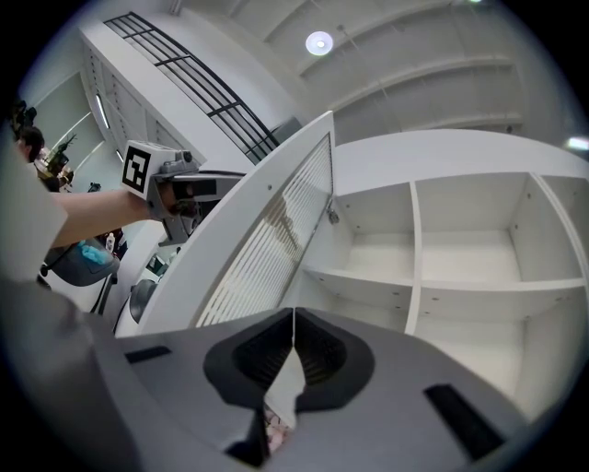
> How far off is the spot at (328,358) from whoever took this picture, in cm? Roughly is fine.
Approx. 6 cm
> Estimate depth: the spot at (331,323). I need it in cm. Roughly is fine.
Approx. 7 cm
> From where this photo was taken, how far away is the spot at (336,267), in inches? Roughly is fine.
Approx. 20 in
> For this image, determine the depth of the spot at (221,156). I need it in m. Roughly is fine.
Approx. 1.46 m
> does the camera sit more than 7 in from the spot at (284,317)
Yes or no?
No
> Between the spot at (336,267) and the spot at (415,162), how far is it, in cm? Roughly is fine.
Approx. 88 cm
